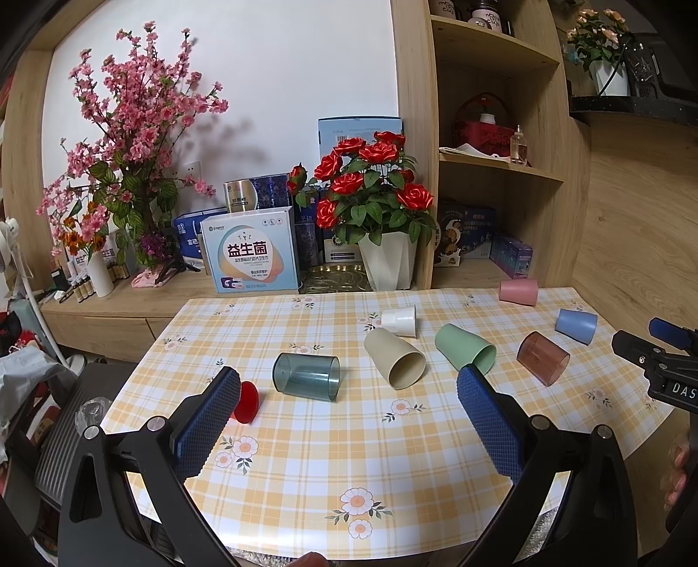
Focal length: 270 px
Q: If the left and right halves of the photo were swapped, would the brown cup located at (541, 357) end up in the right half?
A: no
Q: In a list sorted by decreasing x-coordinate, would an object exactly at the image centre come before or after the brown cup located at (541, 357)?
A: after
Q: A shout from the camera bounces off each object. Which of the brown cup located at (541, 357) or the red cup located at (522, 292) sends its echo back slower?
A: the red cup
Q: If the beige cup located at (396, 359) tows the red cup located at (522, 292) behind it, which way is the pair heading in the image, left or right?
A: left
